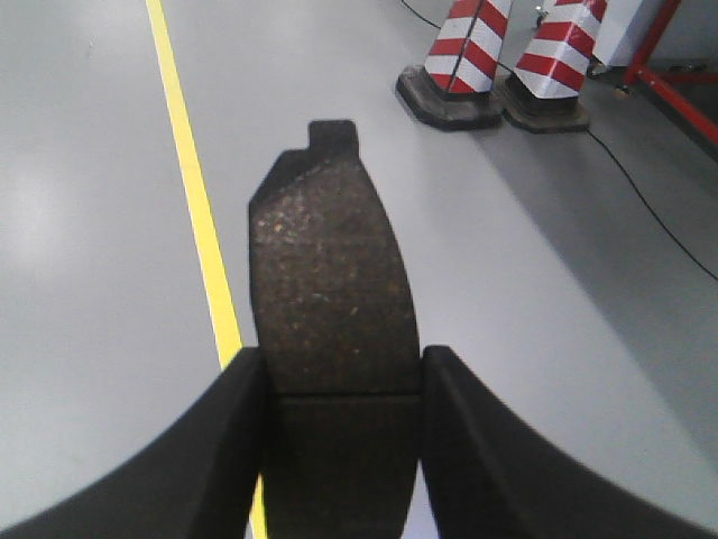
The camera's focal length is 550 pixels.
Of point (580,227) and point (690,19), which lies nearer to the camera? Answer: Point (580,227)
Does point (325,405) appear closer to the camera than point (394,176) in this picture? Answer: Yes
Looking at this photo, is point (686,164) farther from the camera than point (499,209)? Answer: Yes
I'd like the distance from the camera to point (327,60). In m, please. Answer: 2.26 m
